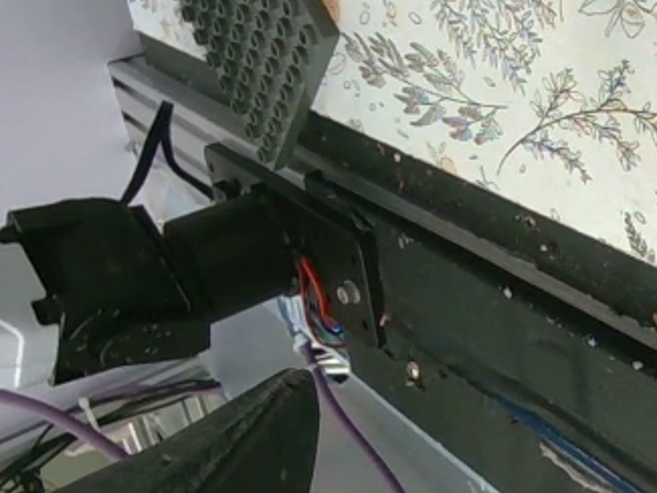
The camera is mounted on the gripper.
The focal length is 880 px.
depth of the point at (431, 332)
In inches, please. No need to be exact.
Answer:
The camera is 17 in from the point at (431, 332).
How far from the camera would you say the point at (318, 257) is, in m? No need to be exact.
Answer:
0.49 m, roughly.
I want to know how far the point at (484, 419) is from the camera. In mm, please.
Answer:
That's 404 mm.
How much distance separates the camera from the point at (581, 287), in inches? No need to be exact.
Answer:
Maybe 13 in.
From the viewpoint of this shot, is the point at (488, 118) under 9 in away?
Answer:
No
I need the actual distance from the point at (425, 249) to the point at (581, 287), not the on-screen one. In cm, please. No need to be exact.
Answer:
~9 cm
